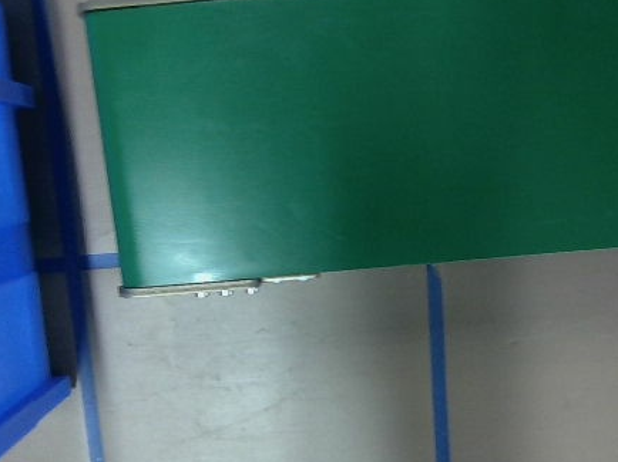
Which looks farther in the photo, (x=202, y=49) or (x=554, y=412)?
(x=554, y=412)

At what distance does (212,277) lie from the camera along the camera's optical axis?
371 millimetres

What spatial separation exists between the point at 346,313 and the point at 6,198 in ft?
0.733

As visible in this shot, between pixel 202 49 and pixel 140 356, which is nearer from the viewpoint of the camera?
pixel 202 49

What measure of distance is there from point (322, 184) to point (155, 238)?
0.319 feet

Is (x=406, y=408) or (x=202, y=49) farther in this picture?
(x=406, y=408)

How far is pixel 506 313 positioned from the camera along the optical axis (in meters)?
0.440

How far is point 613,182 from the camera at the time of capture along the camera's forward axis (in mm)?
363

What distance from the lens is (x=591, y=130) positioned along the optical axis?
1.187 ft

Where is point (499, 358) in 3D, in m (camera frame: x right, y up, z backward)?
(0.130, -0.087, -0.442)

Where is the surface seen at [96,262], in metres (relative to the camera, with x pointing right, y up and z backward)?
(-0.141, -0.021, -0.443)

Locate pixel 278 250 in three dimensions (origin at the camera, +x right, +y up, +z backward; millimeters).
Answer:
(-17, -11, -369)

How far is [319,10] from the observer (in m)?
0.359

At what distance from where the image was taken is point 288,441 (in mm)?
451

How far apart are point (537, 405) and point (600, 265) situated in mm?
105

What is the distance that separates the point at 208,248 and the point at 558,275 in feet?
0.767

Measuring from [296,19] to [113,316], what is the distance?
22.9 cm

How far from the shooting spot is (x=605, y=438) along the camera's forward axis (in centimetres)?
44.5

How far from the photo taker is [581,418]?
444 mm

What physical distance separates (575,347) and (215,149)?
274mm

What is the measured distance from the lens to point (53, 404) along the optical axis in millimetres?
418
